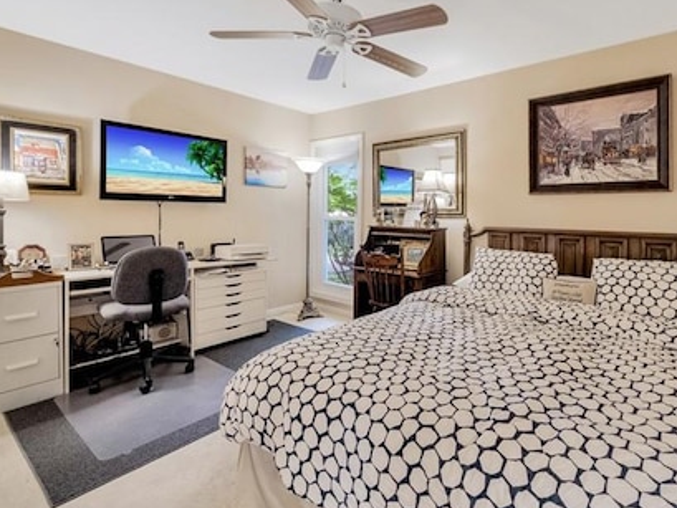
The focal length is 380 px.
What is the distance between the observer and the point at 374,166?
13.5 ft

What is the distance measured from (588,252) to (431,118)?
1.90m

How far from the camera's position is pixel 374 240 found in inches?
157

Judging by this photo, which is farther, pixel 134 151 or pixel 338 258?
pixel 338 258

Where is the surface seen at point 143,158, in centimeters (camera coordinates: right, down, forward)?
(-164, -86, 361)

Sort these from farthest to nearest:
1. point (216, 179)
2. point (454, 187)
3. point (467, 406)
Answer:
point (216, 179)
point (454, 187)
point (467, 406)

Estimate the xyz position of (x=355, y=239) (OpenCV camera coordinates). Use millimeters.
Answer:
(250, -194, 4502)

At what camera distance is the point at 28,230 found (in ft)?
10.6

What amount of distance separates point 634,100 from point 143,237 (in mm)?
4121

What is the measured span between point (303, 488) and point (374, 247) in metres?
2.77

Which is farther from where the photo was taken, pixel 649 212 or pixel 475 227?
pixel 475 227

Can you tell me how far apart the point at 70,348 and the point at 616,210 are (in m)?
4.08

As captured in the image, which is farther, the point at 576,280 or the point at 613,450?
the point at 576,280

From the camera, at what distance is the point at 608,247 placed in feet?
8.18

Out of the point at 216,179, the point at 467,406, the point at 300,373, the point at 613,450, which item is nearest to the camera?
the point at 613,450

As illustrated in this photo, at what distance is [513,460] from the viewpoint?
930 mm

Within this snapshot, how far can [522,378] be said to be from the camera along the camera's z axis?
1300 millimetres

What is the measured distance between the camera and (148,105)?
144 inches

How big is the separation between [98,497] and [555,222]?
10.4 feet

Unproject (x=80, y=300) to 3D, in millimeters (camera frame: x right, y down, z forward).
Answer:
(-1938, 334, 3377)

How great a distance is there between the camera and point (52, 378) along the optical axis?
9.55ft

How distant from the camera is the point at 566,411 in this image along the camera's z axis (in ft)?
3.51

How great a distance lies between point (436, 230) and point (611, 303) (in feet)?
5.23
